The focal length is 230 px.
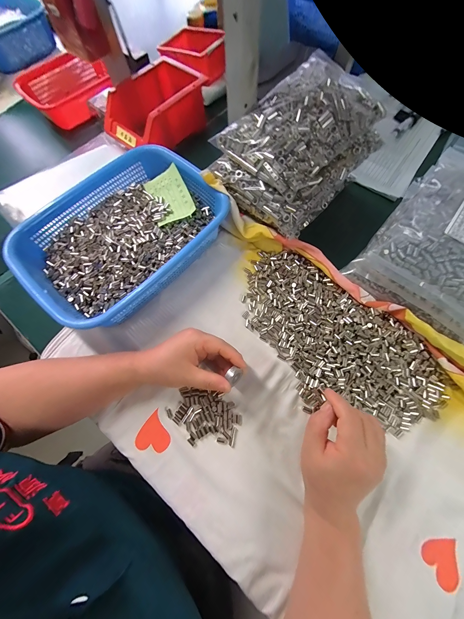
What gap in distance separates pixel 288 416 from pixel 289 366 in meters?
0.064

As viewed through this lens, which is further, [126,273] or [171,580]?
[126,273]

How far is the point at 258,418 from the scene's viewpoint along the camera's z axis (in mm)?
307

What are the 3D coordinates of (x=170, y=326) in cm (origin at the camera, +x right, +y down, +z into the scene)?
(-9.3, 2.5, 35.0)

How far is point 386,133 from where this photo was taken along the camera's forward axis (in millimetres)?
462

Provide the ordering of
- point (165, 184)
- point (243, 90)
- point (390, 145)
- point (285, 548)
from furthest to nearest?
point (390, 145) → point (165, 184) → point (243, 90) → point (285, 548)

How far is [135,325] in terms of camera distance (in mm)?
347

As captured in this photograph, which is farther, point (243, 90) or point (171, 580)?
point (243, 90)

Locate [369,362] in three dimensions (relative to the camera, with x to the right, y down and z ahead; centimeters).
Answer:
(18.3, 7.0, 31.1)

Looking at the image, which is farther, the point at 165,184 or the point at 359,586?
the point at 165,184

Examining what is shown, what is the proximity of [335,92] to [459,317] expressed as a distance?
0.324 metres

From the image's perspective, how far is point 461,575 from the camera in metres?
0.249

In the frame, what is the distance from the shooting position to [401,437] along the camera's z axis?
0.969 feet

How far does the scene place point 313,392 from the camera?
0.310 m

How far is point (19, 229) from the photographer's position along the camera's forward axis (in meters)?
0.327

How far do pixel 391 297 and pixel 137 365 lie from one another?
34.8cm

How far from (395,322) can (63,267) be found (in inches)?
18.85

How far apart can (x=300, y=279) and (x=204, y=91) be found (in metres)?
0.455

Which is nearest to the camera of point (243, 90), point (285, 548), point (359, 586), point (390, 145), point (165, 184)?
point (359, 586)

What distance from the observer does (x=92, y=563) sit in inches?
6.91

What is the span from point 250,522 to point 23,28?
1.063 meters

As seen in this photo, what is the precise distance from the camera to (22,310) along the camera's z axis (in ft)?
1.340

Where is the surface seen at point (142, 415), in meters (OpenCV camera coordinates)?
(-0.118, 0.139, 0.306)
